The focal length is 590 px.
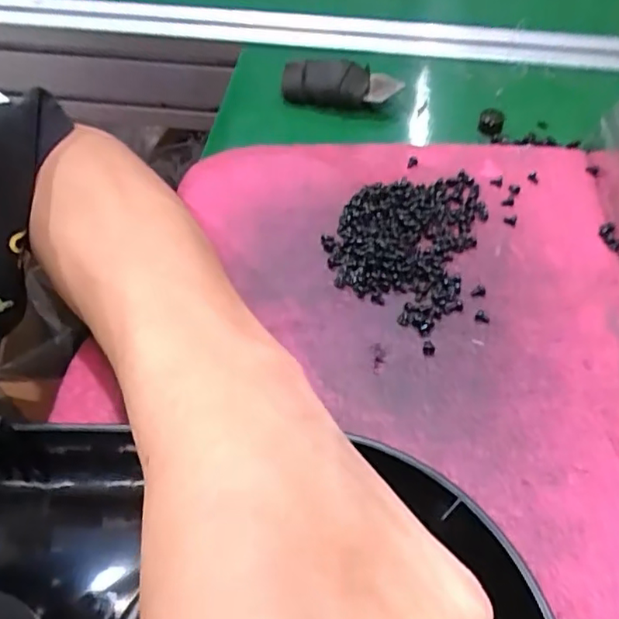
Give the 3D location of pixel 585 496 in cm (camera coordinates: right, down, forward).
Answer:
(10.1, 6.9, 21.7)

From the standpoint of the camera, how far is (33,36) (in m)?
0.44

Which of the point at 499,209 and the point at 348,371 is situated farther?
the point at 499,209

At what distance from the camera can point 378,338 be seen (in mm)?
259

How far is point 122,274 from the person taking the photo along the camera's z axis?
0.20 m

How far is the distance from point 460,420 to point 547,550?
0.06 m

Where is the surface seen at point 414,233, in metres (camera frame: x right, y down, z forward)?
(0.052, -0.037, 0.289)

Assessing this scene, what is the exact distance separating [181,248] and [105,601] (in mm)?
121

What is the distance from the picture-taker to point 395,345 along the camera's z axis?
0.26m

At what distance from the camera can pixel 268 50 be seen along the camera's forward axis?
0.41 meters

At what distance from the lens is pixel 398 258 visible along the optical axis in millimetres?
277

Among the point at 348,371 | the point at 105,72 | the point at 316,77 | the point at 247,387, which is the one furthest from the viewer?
the point at 105,72

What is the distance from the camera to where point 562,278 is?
10.74 inches

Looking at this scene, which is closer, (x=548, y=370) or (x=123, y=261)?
(x=123, y=261)

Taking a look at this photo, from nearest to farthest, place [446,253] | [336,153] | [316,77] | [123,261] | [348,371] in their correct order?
[123,261]
[348,371]
[446,253]
[336,153]
[316,77]

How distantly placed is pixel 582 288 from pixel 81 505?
22.8 cm

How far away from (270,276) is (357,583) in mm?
174

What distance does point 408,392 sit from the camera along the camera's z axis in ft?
0.80

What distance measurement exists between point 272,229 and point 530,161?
5.85 inches

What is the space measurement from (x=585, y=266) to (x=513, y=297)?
0.133 ft

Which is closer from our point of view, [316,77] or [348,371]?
[348,371]

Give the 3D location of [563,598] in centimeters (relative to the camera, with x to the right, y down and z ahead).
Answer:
(8.6, 9.8, 19.9)

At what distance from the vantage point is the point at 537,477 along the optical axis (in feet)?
0.73
